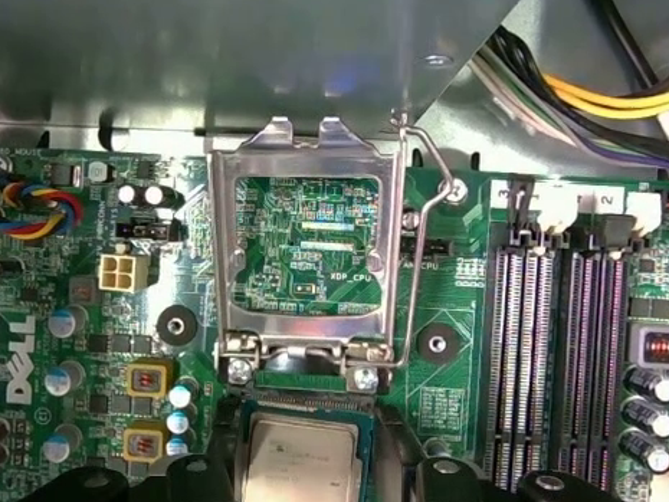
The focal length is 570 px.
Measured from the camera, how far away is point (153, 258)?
162mm

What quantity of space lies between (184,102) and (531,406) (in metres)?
0.123

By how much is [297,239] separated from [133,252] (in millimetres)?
48

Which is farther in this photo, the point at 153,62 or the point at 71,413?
the point at 71,413

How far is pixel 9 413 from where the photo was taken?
0.161 m

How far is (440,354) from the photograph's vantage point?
165 mm

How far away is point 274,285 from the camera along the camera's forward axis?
163mm

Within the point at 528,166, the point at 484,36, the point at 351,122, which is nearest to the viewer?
the point at 484,36

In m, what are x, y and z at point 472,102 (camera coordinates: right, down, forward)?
(0.041, -0.044, 0.174)

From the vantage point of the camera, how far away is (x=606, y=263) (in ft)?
0.527

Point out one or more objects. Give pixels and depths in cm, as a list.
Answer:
- cpu [297, 476]: 15.8 cm

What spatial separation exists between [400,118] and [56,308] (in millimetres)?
111

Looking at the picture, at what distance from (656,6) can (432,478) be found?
0.505 feet

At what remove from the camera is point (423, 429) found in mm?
166

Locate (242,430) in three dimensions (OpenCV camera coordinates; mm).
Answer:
(-24, 46, 145)

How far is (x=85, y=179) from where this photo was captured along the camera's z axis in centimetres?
16.0

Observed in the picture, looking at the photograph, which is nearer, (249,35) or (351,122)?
(249,35)

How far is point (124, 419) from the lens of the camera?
0.163 m
